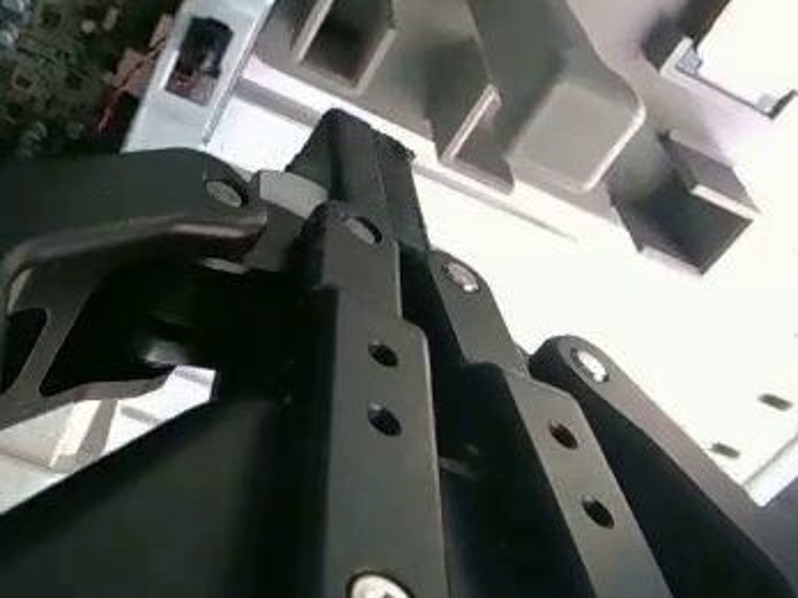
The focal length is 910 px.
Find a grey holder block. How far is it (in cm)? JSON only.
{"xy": [695, 215], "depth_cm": 37.8}
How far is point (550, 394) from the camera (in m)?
0.100
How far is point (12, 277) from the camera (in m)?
0.084
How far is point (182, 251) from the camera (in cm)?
10.5
